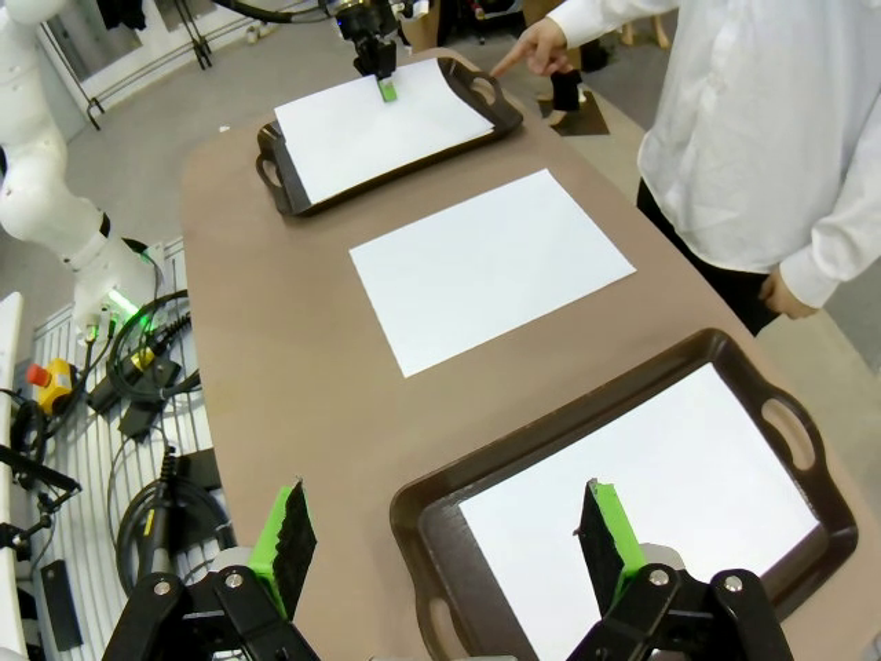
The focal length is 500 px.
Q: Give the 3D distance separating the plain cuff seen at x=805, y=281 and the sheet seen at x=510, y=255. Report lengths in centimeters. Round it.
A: 39 centimeters
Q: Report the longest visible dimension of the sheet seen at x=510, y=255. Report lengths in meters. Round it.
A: 0.29 meters
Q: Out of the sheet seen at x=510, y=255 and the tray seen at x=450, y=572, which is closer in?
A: the tray
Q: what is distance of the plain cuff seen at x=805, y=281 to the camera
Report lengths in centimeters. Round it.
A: 51 centimeters
